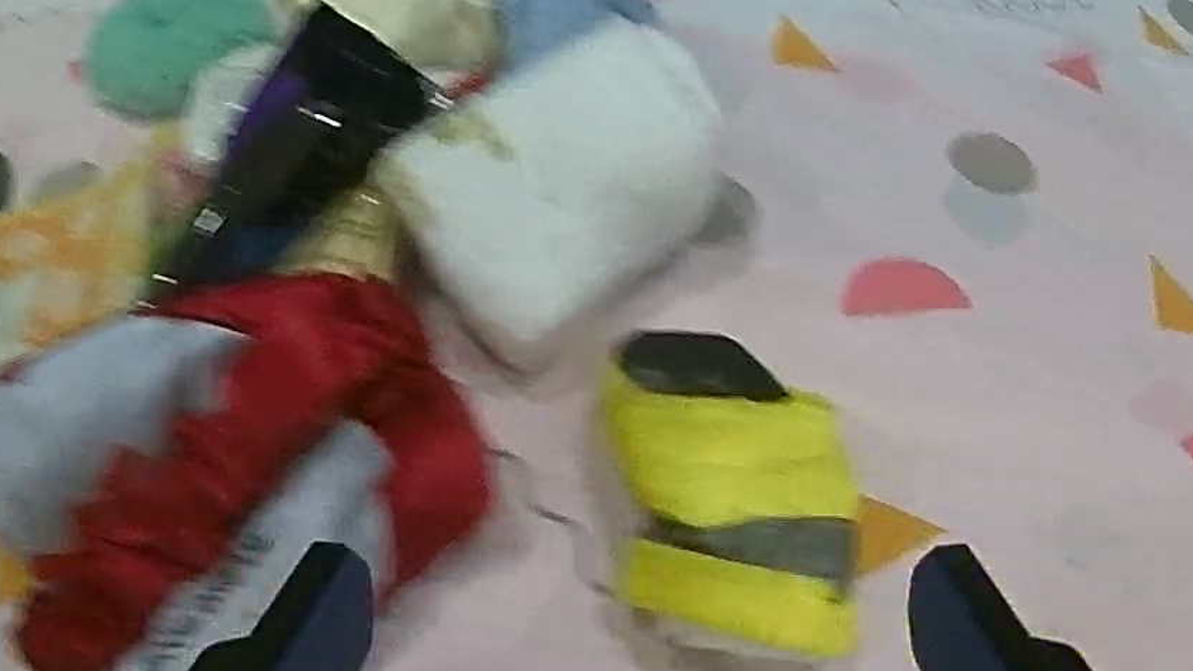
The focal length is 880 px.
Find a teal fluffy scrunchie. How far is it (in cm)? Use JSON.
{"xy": [156, 37], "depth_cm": 29.1}
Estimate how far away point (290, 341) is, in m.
0.157
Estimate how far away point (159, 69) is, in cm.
28.5
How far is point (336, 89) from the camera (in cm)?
21.1
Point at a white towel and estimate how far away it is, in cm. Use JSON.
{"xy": [552, 186], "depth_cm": 20.7}
